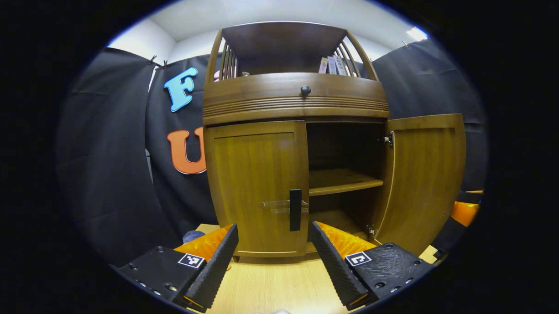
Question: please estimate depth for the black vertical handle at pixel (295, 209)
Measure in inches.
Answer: Close to 13.7 in.

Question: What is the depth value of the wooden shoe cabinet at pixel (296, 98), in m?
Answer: About 0.336 m from the camera.

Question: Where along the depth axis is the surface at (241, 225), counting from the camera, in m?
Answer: Somewhere near 0.384 m.

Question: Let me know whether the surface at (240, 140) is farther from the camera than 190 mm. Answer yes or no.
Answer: yes

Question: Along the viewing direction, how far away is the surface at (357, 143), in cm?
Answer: About 54.4 cm.

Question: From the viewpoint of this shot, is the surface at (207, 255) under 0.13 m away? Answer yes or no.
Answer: yes

